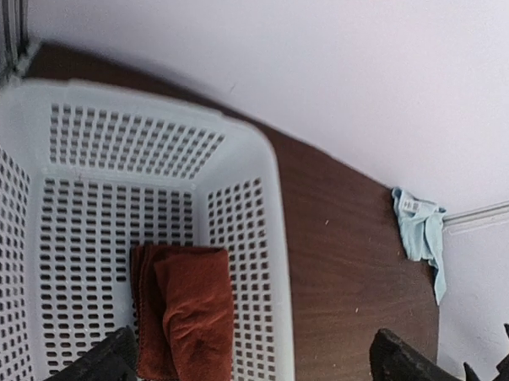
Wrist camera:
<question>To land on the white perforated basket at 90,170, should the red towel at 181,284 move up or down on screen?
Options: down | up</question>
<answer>up</answer>
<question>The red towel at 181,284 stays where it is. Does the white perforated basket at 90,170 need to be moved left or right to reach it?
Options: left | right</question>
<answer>right</answer>
